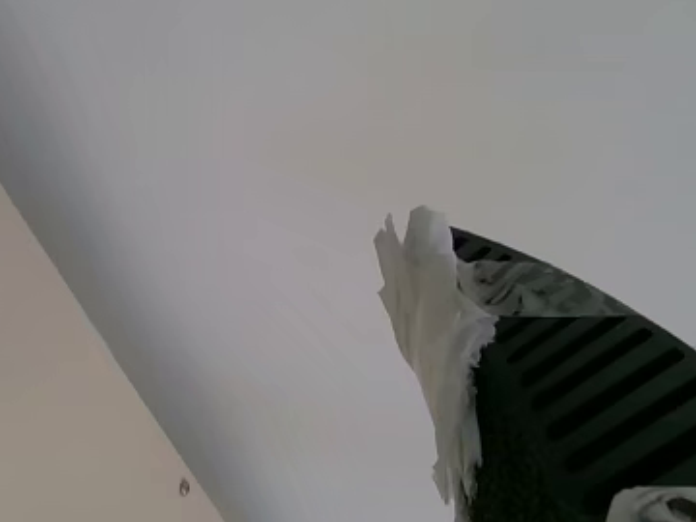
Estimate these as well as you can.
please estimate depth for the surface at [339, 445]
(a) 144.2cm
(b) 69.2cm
b
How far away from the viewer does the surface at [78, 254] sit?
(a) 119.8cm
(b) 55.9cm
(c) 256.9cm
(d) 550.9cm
b
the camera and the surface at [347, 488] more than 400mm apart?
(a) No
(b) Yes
b
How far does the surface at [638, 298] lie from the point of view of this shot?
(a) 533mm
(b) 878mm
a
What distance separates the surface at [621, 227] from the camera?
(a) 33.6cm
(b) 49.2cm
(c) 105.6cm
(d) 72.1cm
b
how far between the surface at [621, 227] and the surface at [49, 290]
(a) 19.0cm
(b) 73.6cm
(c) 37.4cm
c
